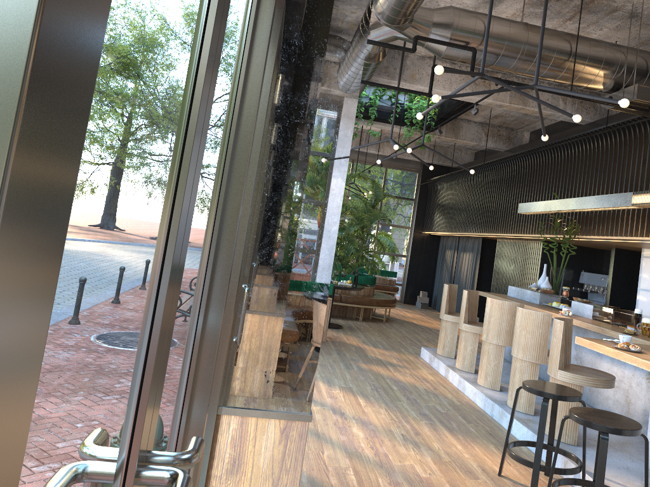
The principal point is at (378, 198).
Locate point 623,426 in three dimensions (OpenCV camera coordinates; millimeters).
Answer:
(1407, 1313, 3242)

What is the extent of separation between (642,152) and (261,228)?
229 inches

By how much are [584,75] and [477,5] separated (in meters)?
1.53

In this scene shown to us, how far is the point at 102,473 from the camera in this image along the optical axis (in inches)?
26.2

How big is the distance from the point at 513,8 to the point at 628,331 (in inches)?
147

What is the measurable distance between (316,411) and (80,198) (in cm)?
490

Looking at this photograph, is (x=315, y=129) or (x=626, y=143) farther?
(x=626, y=143)

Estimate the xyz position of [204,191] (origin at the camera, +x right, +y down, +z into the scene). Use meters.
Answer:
(-0.37, -0.02, 1.20)

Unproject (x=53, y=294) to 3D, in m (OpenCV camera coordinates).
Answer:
(-0.14, 0.04, 0.24)

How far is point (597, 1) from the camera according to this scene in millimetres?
6052

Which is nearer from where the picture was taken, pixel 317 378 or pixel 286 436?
pixel 286 436

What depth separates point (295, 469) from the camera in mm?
2361

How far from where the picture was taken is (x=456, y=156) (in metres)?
15.6

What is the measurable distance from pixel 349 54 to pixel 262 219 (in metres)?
0.82

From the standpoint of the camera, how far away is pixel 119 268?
0.59 metres

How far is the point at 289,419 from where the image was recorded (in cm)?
236

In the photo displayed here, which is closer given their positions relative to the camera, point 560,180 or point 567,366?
point 567,366

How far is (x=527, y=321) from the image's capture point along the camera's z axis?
5444 mm

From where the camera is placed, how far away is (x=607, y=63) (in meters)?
5.87

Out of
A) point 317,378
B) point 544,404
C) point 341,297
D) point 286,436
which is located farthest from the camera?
point 341,297

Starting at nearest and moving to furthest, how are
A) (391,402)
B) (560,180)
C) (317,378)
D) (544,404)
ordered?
1. (544,404)
2. (391,402)
3. (317,378)
4. (560,180)

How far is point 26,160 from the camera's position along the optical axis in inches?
7.7

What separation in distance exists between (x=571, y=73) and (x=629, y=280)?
4.60 meters
